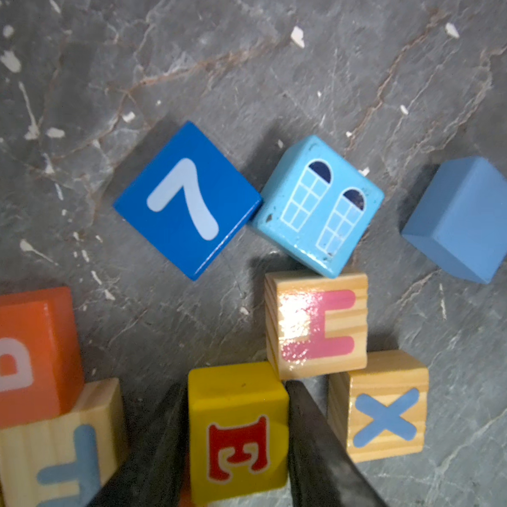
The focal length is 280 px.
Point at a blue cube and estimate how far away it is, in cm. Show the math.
Location: (320, 199)
Endpoints: (287, 252), (345, 160)
Span in pixels = √((345 - 287)² + (252 - 160)²) = 109 px
True span ≈ 2.8 cm
Distance = focal length · true span / span in pixels = 280 · 2.8 / 109 = 7.2 cm
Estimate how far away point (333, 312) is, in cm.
8.5
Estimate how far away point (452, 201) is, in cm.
9.1
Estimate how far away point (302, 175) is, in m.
0.075
